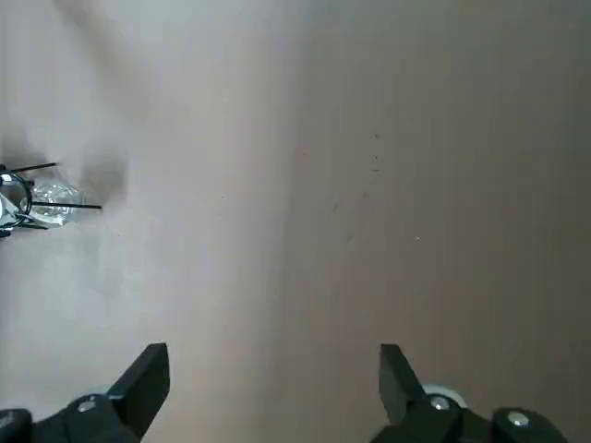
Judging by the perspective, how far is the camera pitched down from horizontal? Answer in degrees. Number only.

84

